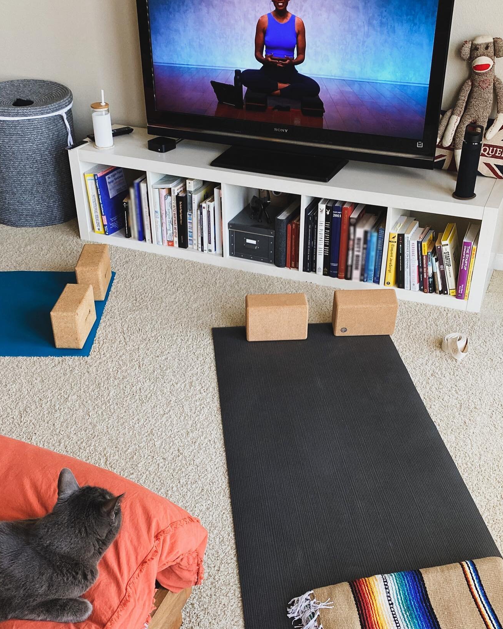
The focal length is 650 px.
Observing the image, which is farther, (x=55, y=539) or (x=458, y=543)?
(x=458, y=543)

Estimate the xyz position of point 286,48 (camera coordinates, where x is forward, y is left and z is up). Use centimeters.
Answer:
(254, -14, 105)

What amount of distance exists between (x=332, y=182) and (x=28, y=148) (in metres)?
1.44

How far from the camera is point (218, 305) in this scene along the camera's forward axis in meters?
2.61

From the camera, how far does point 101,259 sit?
2.60 meters

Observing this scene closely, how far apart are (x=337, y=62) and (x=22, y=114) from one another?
1434 millimetres

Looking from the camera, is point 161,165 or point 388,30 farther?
point 161,165

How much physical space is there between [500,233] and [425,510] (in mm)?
1480

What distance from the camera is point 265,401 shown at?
2100 millimetres

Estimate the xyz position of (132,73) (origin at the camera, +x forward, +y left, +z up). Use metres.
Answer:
(3.13, 0.58, 1.16)

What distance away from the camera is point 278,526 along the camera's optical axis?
1.67 metres

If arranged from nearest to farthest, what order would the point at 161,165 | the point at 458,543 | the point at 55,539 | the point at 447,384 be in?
the point at 55,539 < the point at 458,543 < the point at 447,384 < the point at 161,165

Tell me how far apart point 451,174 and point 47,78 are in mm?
2090

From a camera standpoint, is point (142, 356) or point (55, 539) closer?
point (55, 539)

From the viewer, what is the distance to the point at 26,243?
3057 millimetres

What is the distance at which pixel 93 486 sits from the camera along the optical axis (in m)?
1.18

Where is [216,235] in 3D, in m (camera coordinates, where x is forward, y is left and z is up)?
(2.87, 0.16, 0.35)

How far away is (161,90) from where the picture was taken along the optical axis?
2876 millimetres

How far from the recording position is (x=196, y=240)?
115 inches

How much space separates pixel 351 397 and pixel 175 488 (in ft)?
2.21

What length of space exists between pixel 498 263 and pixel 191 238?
1372 mm

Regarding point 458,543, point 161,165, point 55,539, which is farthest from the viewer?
point 161,165

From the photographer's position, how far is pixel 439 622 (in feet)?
4.63
